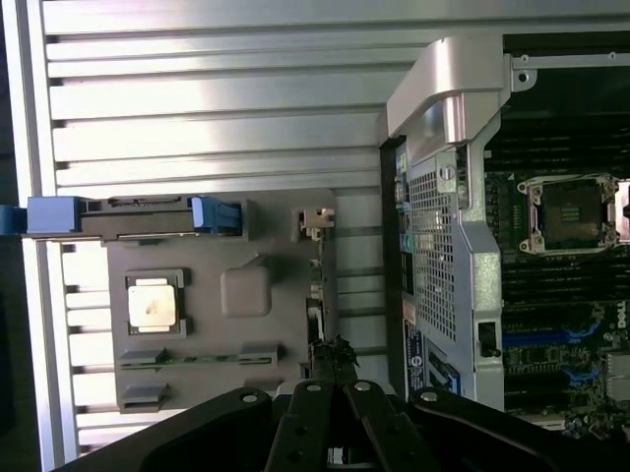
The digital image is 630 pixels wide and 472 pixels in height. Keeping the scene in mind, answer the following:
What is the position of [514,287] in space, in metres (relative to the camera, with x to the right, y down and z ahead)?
(0.190, 0.045, 0.365)

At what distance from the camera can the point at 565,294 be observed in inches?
14.43

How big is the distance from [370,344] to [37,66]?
421 mm

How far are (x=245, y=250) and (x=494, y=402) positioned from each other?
242mm

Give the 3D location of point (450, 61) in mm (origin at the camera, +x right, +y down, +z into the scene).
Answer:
(74, -98, 209)

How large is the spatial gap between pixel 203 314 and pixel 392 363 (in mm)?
187

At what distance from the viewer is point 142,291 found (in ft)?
1.16

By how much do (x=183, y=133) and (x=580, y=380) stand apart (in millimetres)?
451

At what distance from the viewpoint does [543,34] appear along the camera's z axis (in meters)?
0.21

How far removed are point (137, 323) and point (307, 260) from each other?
16.8cm

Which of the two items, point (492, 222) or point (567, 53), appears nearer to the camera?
point (567, 53)

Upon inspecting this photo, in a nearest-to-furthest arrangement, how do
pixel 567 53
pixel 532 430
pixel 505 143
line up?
pixel 532 430 → pixel 567 53 → pixel 505 143

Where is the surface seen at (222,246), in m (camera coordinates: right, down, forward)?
(-0.087, 0.006, 0.370)

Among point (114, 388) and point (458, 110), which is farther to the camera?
point (114, 388)

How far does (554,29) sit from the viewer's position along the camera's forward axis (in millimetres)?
375

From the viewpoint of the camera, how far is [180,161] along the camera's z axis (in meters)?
0.37

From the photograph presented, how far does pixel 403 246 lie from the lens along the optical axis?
35.4 centimetres

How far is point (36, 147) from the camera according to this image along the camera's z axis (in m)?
0.37

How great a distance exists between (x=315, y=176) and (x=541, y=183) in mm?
213

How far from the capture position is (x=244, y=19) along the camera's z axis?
37.0 cm

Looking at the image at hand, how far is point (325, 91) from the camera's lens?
1.225ft

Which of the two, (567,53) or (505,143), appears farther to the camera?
(505,143)

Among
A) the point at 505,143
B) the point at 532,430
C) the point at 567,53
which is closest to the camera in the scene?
the point at 532,430
